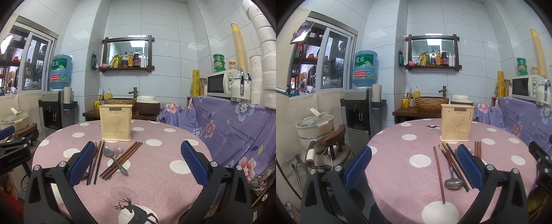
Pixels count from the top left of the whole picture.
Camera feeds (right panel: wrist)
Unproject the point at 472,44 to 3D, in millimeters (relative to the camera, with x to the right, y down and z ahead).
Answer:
(867, -1066, 1119)

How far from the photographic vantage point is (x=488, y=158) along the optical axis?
277 mm

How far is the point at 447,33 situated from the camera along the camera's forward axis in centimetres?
116.8

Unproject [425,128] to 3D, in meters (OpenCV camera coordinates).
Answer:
(0.068, 0.076, 0.605)

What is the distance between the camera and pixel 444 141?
0.439 metres

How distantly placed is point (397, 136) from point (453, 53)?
1387 millimetres

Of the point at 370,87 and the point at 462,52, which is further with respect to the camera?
the point at 462,52

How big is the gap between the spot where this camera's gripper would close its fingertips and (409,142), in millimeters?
323

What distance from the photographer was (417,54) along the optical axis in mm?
1365

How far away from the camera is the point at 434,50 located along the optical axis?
129.2 centimetres

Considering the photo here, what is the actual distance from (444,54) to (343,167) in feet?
4.807

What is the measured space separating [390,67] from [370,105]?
1.591 ft

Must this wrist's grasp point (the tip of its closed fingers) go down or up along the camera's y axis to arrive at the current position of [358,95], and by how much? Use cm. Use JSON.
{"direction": "up", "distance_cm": 22.2}

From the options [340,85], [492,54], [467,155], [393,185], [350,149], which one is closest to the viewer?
[467,155]

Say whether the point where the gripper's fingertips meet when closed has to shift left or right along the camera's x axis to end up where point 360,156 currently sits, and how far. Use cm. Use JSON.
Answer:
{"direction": "left", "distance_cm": 4.8}

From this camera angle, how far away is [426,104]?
1.053 m

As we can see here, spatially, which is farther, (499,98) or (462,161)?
(499,98)

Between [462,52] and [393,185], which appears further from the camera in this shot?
[462,52]

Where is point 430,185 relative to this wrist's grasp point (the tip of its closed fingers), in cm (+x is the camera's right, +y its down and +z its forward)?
(3.8, 13.0, 7.5)

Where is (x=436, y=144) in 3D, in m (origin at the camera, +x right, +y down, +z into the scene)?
(0.092, 0.119, 0.413)

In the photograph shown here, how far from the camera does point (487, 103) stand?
1276 mm

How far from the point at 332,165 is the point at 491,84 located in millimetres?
1887

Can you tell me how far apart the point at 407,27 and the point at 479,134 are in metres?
1.767

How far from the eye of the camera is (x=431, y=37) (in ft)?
3.926

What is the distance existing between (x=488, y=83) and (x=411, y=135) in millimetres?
1415

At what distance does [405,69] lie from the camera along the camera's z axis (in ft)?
4.651

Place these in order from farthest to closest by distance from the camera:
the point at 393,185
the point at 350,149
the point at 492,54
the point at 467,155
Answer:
the point at 492,54
the point at 350,149
the point at 393,185
the point at 467,155
